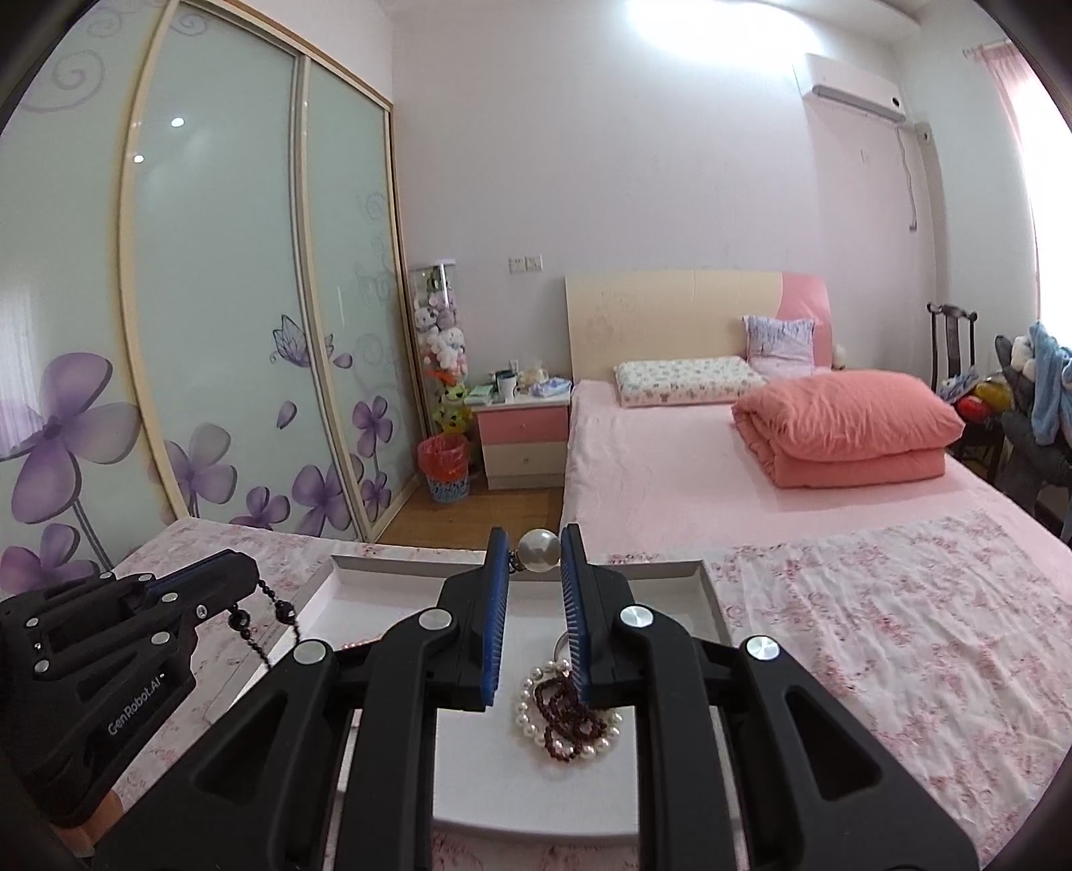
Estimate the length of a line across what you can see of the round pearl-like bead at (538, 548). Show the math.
Actual size ≈ 1.4 cm
Edge pixels: (538, 528), (538, 573)
Apparent size = 573 − 528 = 45 px
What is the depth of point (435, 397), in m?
2.203
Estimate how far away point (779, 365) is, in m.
1.741
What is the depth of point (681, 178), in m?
1.771
